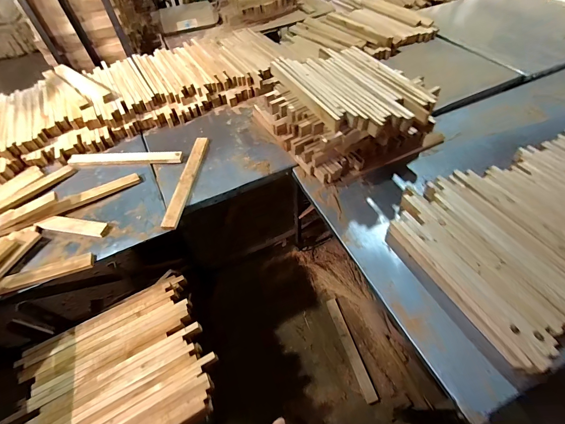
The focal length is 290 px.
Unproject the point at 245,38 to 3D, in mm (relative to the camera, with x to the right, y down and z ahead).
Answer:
(-217, -1013, 1646)

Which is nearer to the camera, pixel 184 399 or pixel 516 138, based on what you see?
pixel 184 399

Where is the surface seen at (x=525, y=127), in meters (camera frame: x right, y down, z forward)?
(0.952, -0.333, 1.171)

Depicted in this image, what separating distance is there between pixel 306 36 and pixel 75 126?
4.481ft

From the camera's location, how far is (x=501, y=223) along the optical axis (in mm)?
932

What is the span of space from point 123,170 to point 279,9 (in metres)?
1.563

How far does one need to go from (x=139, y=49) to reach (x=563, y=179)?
242.3 centimetres

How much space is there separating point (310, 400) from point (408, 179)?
1.032 meters

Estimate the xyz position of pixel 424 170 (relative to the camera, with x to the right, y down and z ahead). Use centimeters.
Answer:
(54.5, -15.9, 112.9)

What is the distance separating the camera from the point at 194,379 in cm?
80.3

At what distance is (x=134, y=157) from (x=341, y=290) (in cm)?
114.0

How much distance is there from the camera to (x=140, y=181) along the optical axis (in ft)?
3.652

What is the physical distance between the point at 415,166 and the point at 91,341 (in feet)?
4.300

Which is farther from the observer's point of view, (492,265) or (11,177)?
(11,177)

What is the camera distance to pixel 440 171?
109.7 cm

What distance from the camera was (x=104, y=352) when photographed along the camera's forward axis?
865mm

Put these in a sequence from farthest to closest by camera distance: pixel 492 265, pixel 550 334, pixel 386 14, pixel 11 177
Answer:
pixel 386 14 > pixel 11 177 > pixel 492 265 > pixel 550 334

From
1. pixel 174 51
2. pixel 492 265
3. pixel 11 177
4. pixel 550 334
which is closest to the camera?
pixel 550 334

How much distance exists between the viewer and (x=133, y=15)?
6.776 ft

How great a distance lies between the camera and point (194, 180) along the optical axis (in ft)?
3.637

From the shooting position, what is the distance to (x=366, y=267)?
2.975 ft

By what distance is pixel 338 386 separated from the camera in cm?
127.8

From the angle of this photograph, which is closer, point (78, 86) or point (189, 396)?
point (189, 396)
